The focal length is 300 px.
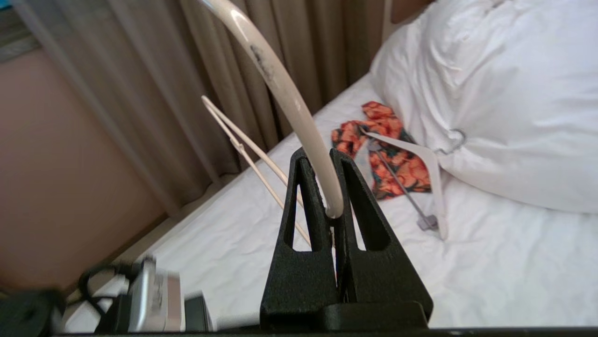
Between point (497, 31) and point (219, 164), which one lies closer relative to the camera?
point (497, 31)

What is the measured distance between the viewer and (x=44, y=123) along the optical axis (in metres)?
1.27

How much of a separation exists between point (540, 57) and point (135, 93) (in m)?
1.61

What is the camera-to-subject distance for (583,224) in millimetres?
736

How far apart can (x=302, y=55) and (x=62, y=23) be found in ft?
3.84

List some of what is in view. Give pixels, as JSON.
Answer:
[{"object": "white flat hanger", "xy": [420, 154]}]

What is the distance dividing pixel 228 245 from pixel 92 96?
98.7 cm

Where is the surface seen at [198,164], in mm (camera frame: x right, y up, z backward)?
(-641, 35, -1885)

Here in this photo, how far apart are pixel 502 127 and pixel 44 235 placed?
1.93 meters

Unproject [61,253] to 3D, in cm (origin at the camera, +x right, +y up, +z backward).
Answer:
(-122.8, -43.0, -152.3)

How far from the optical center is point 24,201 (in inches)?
52.01

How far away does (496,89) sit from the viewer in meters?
0.76

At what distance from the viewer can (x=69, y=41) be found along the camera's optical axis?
120.3 centimetres

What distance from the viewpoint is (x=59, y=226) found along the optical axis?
4.818ft

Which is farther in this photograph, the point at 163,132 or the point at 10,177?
the point at 163,132

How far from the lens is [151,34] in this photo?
1427mm

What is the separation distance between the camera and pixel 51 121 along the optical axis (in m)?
1.28

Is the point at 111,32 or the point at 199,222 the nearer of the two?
the point at 199,222
